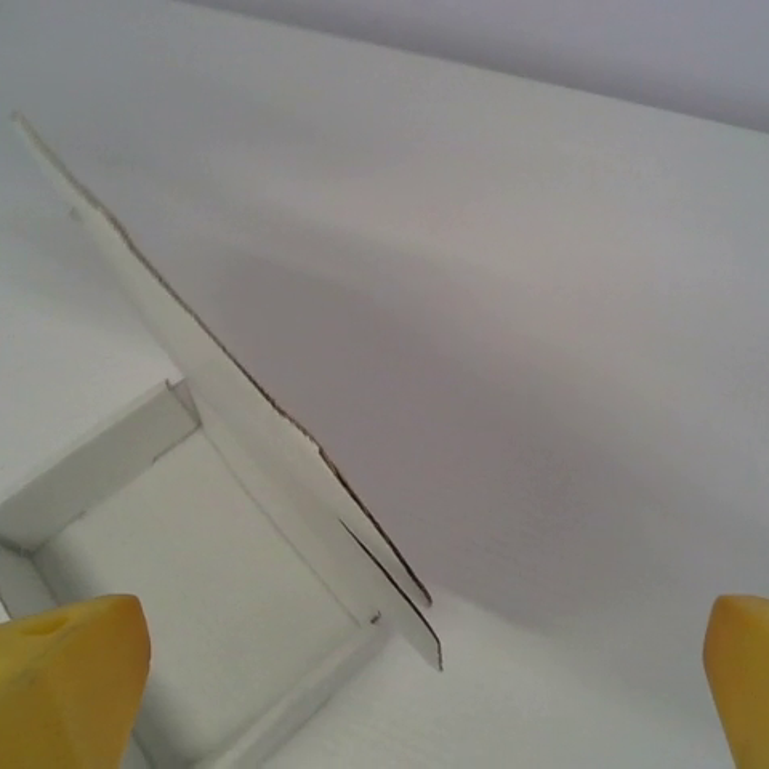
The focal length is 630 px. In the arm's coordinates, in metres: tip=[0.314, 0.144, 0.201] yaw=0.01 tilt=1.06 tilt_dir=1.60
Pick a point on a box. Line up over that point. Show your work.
Box: at (202, 505)
Spot straight below the gripper: (455, 740)
Gap right in the picture ~ -0.121 m
Gap up in the picture ~ 0.101 m
Picture right, in the arm's axes = (cos(yaw), sin(yaw)) = (cos(0.01), sin(0.01)) = (1.000, 0.010)
Picture up, in the arm's axes = (-sin(yaw), cos(yaw)) = (-0.010, 1.000)
Move = gap right * picture right + gap up * picture up = -0.121 * (1.000, 0.010) + 0.101 * (-0.010, 1.000) = (-0.122, 0.100) m
New position = tip + move = (0.314, 0.144) + (-0.122, 0.100) = (0.192, 0.244) m
Distance to move = sqrt((-0.122)**2 + 0.100**2) = 0.158 m
Lined up already (within 0.02 m)? 0.158 >= 0.02, so no
